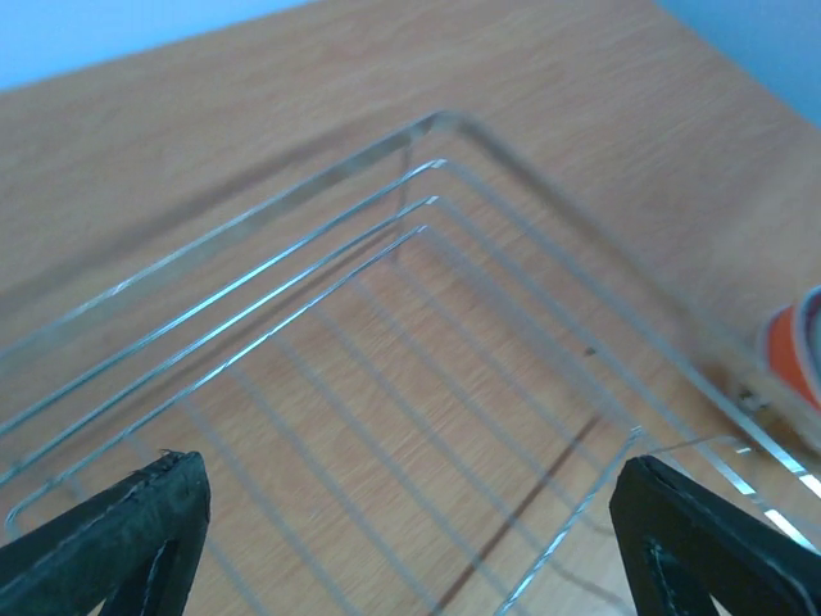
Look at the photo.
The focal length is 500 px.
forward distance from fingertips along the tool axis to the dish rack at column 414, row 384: 7.8 in
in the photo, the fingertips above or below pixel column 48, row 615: above
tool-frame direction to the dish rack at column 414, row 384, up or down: down
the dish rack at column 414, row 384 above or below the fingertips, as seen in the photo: above
